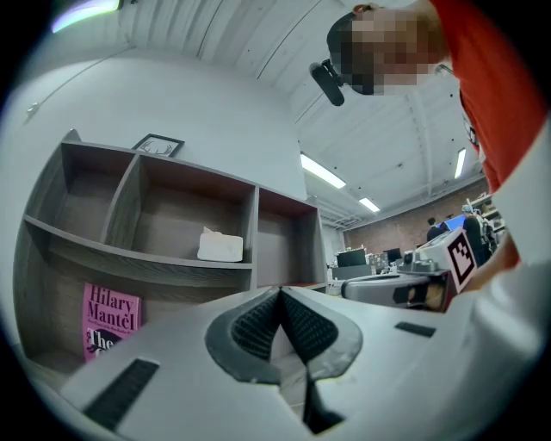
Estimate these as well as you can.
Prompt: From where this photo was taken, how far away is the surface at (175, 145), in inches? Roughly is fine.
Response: around 14 inches

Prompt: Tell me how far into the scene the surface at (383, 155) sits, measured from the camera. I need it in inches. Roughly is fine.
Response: around 72 inches

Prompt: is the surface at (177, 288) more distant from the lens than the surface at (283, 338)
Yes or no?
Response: no

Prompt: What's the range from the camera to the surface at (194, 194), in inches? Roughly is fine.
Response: around 14 inches

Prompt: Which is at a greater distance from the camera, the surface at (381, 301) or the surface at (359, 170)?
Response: the surface at (359, 170)

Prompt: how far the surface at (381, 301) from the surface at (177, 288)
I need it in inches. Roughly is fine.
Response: around 16 inches

